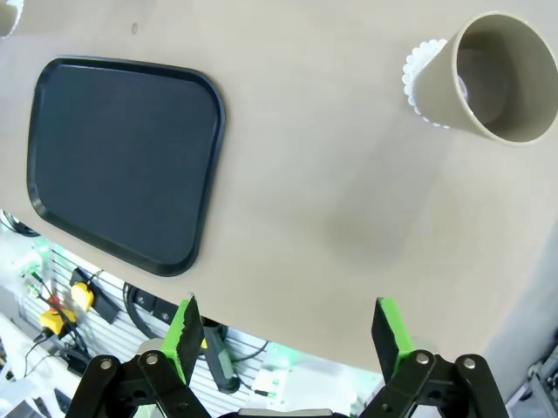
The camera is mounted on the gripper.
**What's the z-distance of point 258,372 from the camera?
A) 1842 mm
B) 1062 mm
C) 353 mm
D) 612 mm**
D

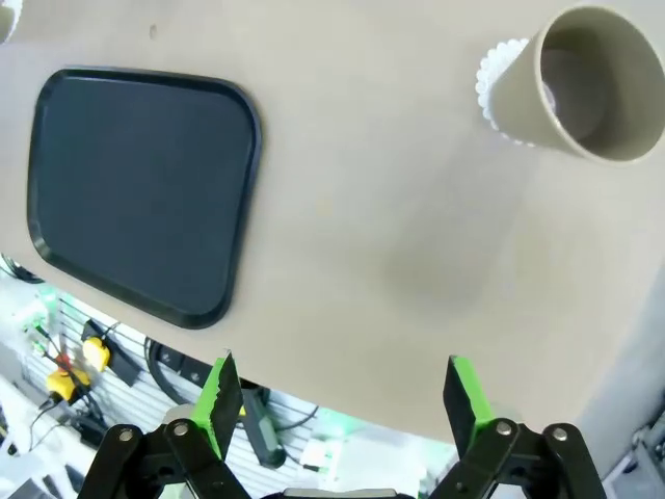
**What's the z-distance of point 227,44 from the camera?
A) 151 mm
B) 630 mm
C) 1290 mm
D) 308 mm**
D

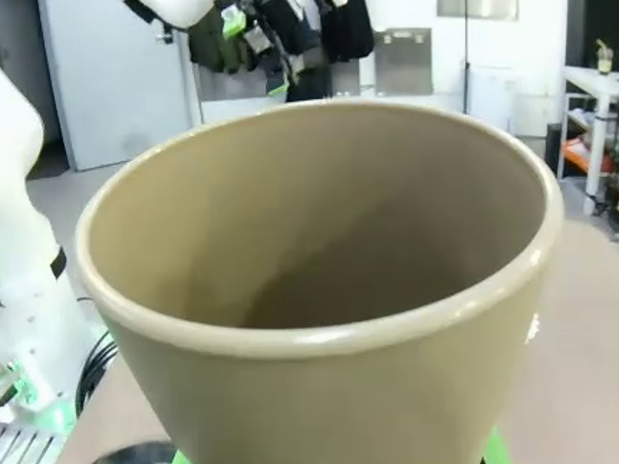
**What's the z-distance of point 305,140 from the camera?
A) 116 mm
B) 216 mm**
A

